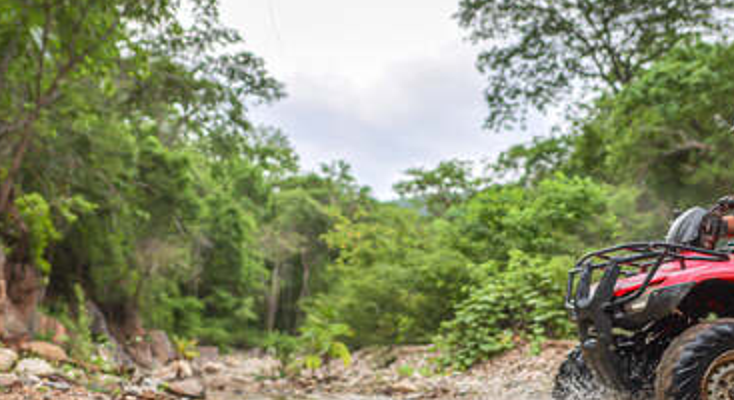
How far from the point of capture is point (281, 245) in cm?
3812

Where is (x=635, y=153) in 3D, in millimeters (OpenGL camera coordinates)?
(5967, 972, -15078)

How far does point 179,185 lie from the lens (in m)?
19.1

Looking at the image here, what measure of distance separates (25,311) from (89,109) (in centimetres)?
443

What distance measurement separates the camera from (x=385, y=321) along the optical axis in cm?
1264

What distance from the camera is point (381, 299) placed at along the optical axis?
41.9ft

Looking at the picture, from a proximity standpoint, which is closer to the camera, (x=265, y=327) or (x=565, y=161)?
(x=565, y=161)

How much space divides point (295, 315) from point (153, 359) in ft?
70.4

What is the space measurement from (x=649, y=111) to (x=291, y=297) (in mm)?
29298

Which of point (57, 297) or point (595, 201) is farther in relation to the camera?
point (57, 297)

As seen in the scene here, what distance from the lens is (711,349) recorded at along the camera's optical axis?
10.7 ft

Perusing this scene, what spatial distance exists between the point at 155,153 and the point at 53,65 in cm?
691

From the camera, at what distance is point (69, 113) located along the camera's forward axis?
12.7 metres

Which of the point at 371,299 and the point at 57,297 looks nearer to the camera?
the point at 371,299

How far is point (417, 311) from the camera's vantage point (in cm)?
1221

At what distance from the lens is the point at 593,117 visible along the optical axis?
19.1 meters

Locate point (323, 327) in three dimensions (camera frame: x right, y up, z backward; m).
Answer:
(-0.89, -2.59, -13.09)

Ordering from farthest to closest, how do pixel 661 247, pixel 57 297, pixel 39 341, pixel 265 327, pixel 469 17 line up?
pixel 265 327 → pixel 469 17 → pixel 57 297 → pixel 39 341 → pixel 661 247

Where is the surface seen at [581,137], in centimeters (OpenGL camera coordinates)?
(594, 166, -1886)

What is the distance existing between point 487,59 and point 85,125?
15.3m

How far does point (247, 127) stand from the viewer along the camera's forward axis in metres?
18.5

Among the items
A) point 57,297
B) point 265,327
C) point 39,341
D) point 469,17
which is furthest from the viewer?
point 265,327

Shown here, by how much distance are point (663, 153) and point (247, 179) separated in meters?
28.1
